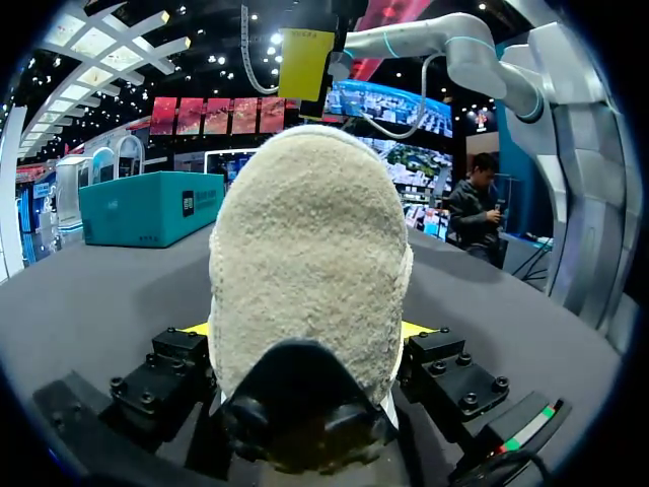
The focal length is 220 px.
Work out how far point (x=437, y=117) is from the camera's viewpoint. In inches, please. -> Roughly 113.8 in
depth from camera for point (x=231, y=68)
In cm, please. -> Roughly 379.6 cm
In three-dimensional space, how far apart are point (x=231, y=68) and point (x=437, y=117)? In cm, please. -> Roughly 495.6 cm
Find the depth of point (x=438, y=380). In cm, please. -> Roughly 4.8 cm
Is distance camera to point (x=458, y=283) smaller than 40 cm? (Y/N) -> Y
